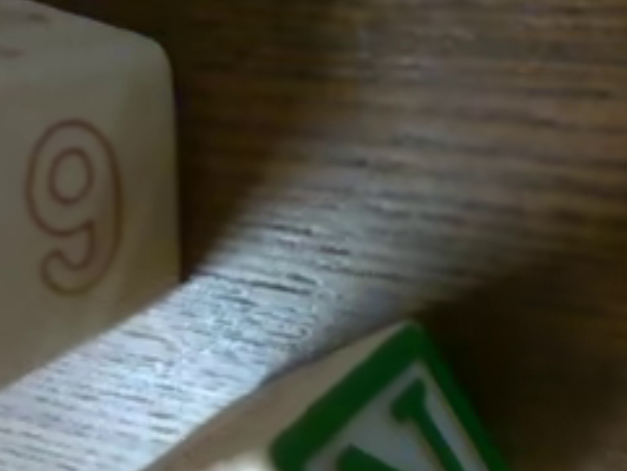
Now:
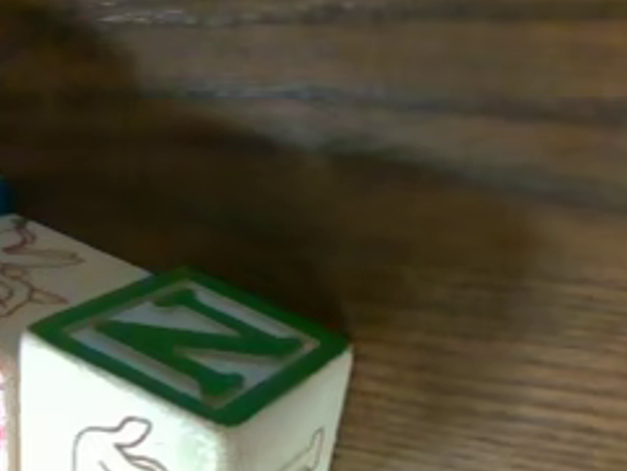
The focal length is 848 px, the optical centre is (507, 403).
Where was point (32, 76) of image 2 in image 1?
out of view
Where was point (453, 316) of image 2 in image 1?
[547, 69]
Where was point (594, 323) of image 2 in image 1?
out of view
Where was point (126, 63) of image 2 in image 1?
out of view
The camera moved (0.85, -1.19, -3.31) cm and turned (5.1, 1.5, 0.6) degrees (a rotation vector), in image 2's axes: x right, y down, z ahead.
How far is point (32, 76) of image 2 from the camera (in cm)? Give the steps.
Same point in image 1: out of view, so can't triangulate
Estimated depth ≈ 11.9 cm
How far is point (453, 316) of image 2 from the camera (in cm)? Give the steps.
Same point in image 1: (547, 69)
Lens distortion: small
Corrected for the turn = (547, 69) rotated by (-5.1, -1.5, -0.6) degrees = (521, 153)
Shift in y = 153 − 316 = -163 px
Pixels from centre = 153 − 403 = -250 px
Depth = (focal length × move down − pixels from centre × move ahead) / shift = (848 × (-1.19) − (-250) × (-3.31)) / (-163) = (-1009.12 − 827.5) / (-163) = -1836.62 / (-163) = 11.3 cm
